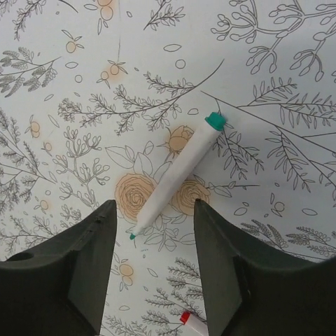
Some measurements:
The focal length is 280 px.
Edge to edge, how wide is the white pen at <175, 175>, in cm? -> 1.3
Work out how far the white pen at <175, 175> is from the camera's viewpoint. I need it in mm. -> 183
